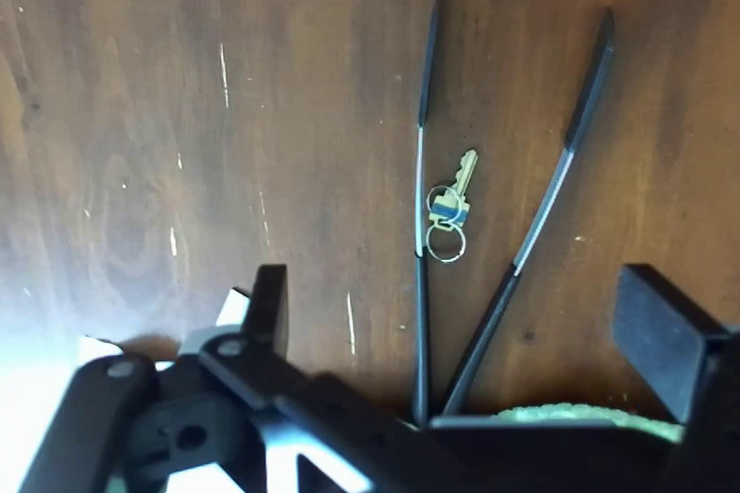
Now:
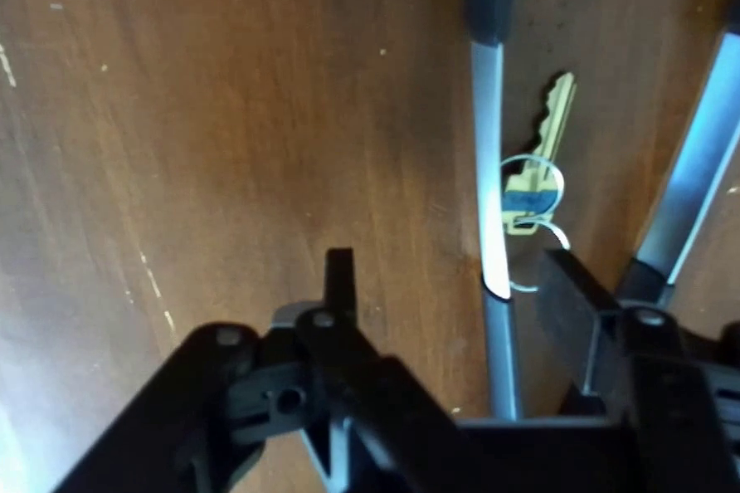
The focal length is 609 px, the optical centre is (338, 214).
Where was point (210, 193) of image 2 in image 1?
[294, 170]
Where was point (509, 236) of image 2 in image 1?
[436, 229]
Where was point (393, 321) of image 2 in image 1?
[373, 261]
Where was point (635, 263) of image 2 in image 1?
[511, 266]
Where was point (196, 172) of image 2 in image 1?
[290, 158]
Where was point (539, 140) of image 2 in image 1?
[455, 181]
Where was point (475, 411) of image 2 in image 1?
[413, 330]
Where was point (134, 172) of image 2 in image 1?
[265, 152]
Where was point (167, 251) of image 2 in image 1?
[271, 193]
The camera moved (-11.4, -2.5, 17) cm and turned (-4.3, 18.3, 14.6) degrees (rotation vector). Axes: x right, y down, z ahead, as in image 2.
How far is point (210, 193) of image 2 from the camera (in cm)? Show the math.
Same point in image 1: (294, 170)
Lens distortion: small
Without the rotation = (294, 170) rotated by (4.3, -18.3, -14.6) degrees = (70, 158)
Disparity in x = 70 - 210 = -140 px
Pixels from centre = 70 - 338 = -268 px
Depth = (focal length × move right - pixels from centre × move ahead) / disparity = (609 × (-11.4) - (-268) × 17) / (-140) = (-6942.6 - (-4556)) / (-140) = -2386.6 / (-140) = 17.0 cm
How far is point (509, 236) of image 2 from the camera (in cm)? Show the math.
Same point in image 1: (436, 229)
Lens distortion: small
Without the rotation = (436, 229) rotated by (4.3, -18.3, -14.6) degrees = (237, 183)
Disparity in x = 237 - 509 = -272 px
Pixels from centre = 237 - 338 = -101 px
Depth = (focal length × move right - pixels from centre × move ahead) / disparity = (609 × (-11.4) - (-101) × 17) / (-272) = (-6942.6 - (-1717)) / (-272) = -5225.6 / (-272) = 19.2 cm
